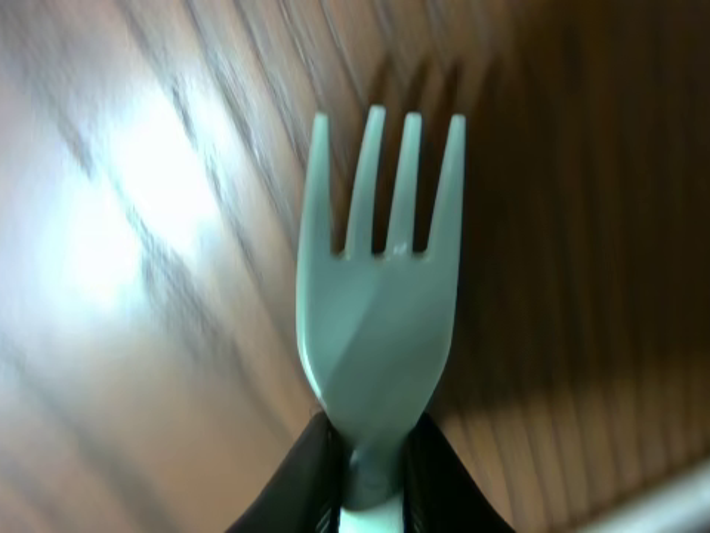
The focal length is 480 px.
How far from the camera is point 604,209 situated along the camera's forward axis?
79 millimetres

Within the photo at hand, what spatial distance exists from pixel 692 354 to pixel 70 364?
12.5 cm

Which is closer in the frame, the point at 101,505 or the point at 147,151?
the point at 147,151

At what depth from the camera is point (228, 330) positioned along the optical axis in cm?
9.3

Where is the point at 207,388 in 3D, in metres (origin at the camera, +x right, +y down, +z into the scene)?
(-0.031, 0.025, 0.100)

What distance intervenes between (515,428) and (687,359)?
0.037 meters

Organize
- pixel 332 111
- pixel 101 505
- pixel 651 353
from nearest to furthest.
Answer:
pixel 332 111
pixel 651 353
pixel 101 505

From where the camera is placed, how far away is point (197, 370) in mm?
98

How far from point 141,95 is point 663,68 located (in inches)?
3.04

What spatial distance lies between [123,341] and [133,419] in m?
0.022

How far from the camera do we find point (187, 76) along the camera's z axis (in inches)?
2.80

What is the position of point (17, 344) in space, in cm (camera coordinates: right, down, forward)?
(-6.7, 1.5, 9.6)

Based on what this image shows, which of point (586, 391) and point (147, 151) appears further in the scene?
point (586, 391)

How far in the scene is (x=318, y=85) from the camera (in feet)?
0.229

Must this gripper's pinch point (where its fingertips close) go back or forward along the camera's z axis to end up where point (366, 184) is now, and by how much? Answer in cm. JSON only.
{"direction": "back", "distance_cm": 2.3}

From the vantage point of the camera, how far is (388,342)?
0.249 feet

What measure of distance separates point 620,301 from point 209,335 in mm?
78

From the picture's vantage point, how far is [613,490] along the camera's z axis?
0.114 m

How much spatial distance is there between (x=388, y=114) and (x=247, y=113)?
21 millimetres

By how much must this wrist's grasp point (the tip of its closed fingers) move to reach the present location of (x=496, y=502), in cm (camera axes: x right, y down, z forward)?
(3.4, 2.4, 2.1)

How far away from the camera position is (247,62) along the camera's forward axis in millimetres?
70

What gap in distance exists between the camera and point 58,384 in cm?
10.1

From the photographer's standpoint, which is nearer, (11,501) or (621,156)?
(621,156)

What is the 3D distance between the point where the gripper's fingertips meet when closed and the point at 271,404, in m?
0.021

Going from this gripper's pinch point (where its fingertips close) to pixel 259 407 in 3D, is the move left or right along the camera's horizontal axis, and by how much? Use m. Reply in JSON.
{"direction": "left", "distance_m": 0.021}

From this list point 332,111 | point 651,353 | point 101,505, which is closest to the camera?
point 332,111

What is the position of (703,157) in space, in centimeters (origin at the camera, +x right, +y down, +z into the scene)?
(5.6, -1.7, 7.5)
